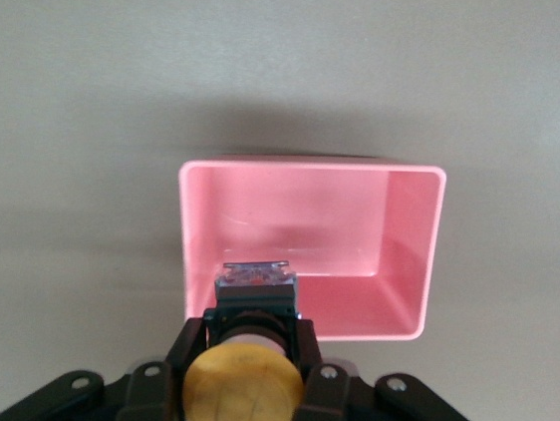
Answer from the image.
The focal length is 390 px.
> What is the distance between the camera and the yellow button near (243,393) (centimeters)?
11.6
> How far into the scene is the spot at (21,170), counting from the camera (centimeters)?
26.5
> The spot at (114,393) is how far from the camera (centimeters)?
11.4
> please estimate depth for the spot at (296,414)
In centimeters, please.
9.3
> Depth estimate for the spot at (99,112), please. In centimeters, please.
25.8
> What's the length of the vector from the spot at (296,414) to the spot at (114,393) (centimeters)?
5.7
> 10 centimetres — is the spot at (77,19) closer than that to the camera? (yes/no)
No.
